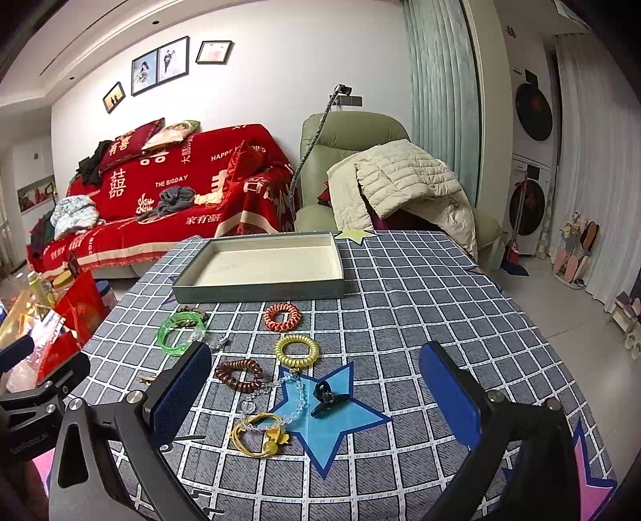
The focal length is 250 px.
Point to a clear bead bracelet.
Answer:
(299, 395)

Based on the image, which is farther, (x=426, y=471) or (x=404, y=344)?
(x=404, y=344)

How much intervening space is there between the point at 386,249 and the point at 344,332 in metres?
0.282

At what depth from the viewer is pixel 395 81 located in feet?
4.756

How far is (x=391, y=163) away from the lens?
79.7 cm

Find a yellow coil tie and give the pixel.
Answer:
(297, 351)

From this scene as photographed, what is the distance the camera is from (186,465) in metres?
0.155

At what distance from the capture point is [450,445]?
16.5cm

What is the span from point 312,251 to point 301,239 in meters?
0.041

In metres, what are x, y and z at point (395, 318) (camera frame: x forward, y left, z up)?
(0.336, -0.116, -0.064)

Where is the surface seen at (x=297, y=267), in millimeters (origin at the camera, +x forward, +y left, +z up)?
(474, 31, 11)

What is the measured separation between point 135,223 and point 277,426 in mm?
1560

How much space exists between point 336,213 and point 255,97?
145.6 cm

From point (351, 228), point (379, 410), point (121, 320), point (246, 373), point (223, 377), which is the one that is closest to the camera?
point (379, 410)

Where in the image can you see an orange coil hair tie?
(283,317)

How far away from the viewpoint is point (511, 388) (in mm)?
200

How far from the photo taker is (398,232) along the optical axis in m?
0.627

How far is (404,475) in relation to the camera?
5.86 inches

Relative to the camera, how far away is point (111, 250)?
3.847 ft

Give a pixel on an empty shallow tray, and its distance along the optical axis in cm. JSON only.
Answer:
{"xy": [261, 291], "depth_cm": 37.3}

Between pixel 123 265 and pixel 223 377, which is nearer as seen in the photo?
pixel 223 377

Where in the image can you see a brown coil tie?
(239,375)

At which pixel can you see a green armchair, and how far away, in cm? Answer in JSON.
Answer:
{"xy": [333, 150], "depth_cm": 132.2}
